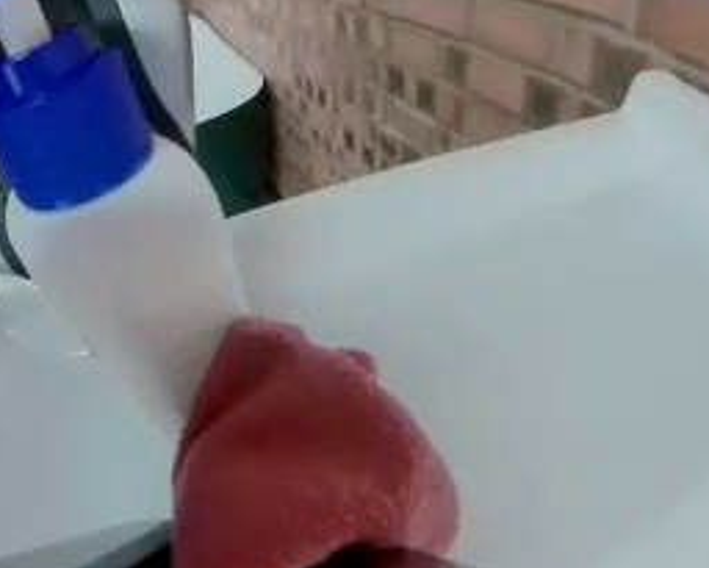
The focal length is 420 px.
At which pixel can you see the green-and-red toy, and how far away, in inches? no green-and-red toy in view
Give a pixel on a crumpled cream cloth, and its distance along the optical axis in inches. not visible
Give the pixel coordinates of the red cloth. (283, 464)
depth of the spot at pixel (18, 422)
[inches] 5.4
